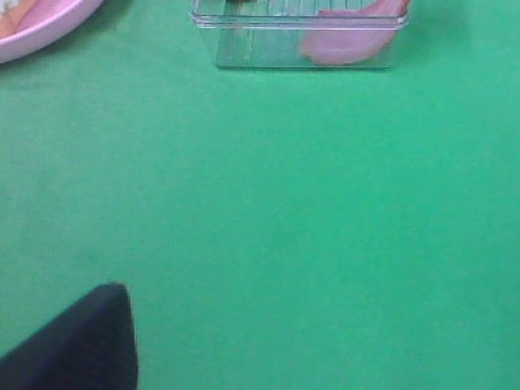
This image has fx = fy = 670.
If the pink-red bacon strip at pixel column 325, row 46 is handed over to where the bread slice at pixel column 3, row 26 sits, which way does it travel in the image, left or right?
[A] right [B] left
B
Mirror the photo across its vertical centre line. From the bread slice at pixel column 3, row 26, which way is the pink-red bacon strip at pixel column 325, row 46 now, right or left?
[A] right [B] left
B
